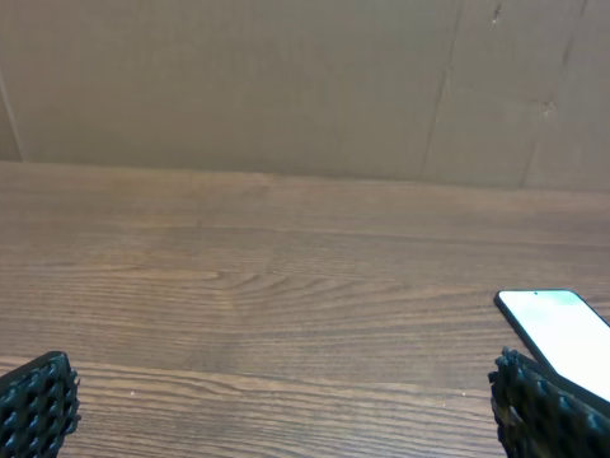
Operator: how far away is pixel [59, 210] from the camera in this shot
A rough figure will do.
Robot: ~492 millimetres
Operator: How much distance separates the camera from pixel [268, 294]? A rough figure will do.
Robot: ~379 millimetres
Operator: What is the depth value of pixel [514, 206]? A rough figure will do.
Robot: ~568 millimetres
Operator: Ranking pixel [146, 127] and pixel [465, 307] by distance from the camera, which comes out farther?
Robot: Pixel [146, 127]
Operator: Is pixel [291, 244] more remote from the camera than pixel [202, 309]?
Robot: Yes
